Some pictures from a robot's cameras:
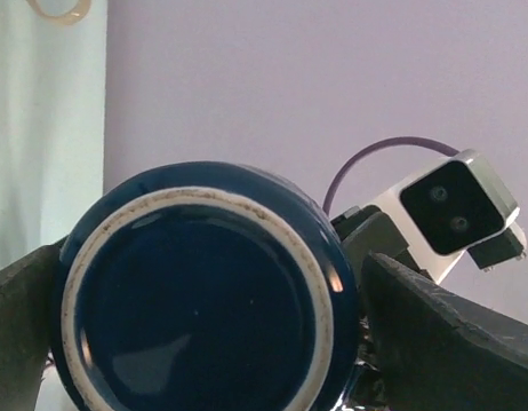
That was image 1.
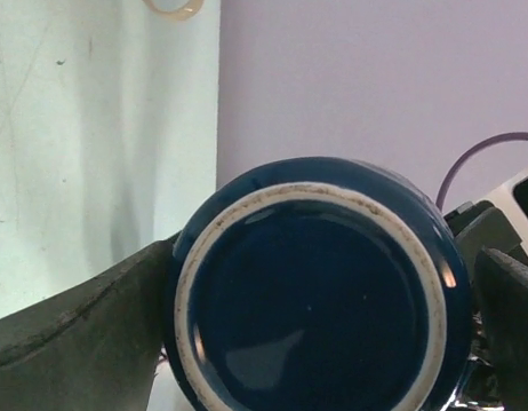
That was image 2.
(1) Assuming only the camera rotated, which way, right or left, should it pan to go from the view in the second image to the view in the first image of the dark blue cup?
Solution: right
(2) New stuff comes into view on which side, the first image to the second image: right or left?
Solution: left
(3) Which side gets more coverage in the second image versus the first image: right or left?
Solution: left
